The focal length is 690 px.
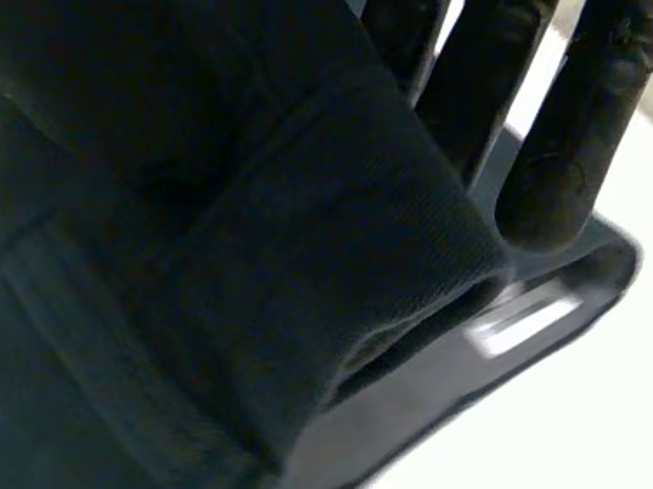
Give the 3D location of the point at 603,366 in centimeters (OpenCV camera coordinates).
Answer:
(12.2, 5.4, 30.3)

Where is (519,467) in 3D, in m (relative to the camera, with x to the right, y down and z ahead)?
(0.066, 0.076, 0.235)

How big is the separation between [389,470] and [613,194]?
0.32 metres

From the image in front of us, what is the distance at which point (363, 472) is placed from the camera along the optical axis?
197mm

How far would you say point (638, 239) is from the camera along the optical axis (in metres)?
0.42

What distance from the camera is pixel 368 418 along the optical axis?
209mm

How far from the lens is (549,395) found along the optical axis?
0.27 metres

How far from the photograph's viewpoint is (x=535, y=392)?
0.27 meters

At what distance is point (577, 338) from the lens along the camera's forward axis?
0.30m

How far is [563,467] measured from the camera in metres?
0.25

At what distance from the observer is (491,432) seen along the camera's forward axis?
0.783ft

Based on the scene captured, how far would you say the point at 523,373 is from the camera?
270mm

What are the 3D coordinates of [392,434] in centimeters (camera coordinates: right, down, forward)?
(2.0, 5.8, 21.0)
